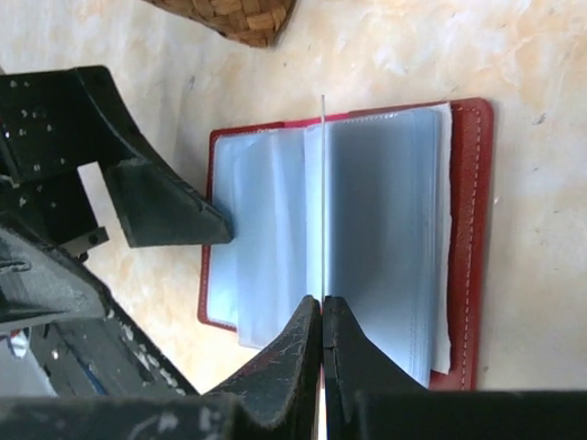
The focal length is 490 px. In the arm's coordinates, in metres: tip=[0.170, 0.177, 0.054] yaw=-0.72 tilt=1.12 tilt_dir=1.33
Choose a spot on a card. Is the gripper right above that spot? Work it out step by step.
Card: at (323, 187)
Spot straight below the gripper: (399, 297)
Gap right in the picture ≈ -0.034 m
Gap up in the picture ≈ 0.042 m
Picture right, in the arm's axes = (cos(yaw), sin(yaw)) = (cos(-0.72), sin(-0.72)) = (0.752, -0.659)
Picture up, in the arm's axes = (-sin(yaw), cos(yaw)) = (0.659, 0.752)
Move = gap right × picture right + gap up × picture up = -0.034 × (0.752, -0.659) + 0.042 × (0.659, 0.752) = (0.002, 0.054) m
New position = tip + move = (0.170, 0.177) + (0.002, 0.054) = (0.172, 0.231) m
Distance to move = √(0.002² + 0.054²) = 0.054 m
Lined up (within 0.02 m)? 0.054 ≥ 0.02, so no
